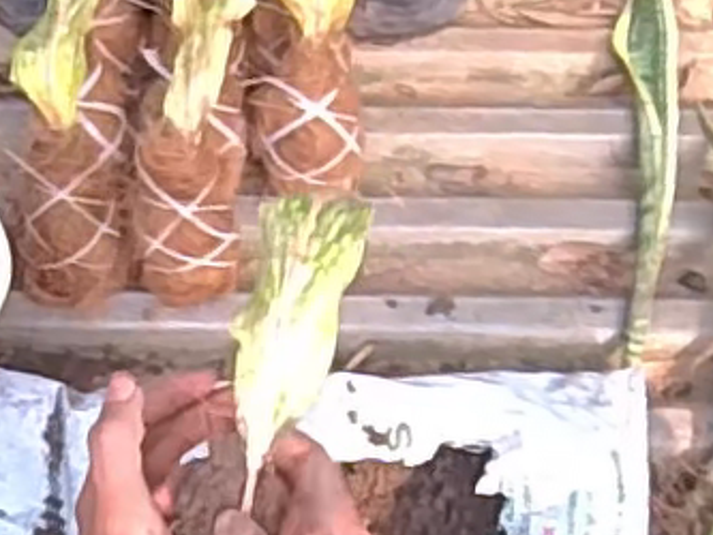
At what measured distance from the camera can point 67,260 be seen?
792 mm

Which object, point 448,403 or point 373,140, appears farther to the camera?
point 373,140

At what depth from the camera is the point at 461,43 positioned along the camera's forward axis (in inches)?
38.31

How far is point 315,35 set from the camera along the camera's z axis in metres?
0.81

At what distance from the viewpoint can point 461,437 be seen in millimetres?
740

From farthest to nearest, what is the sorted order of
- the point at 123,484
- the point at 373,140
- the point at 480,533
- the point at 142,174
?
the point at 373,140, the point at 142,174, the point at 480,533, the point at 123,484

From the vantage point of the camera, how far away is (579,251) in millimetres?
880

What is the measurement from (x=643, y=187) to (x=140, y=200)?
351 mm

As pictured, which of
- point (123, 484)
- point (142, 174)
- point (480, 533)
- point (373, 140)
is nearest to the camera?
point (123, 484)

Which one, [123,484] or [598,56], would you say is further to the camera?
[598,56]

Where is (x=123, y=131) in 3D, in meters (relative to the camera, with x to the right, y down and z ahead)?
(-0.161, -0.094, 0.840)

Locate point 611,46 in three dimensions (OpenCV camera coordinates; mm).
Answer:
(194, -169, 961)

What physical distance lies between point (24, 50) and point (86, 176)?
0.291 feet

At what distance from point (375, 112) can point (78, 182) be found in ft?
0.80

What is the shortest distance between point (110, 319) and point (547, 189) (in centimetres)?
33.3

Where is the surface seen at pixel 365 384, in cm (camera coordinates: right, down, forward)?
(0.5, 7.2, 76.5)

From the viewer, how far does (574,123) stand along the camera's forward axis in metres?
0.92

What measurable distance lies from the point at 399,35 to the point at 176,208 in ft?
0.84

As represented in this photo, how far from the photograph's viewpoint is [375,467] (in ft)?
2.44

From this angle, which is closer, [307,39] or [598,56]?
[307,39]

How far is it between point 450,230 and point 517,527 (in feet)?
0.80

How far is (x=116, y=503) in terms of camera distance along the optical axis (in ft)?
1.45

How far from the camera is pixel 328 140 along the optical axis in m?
0.84
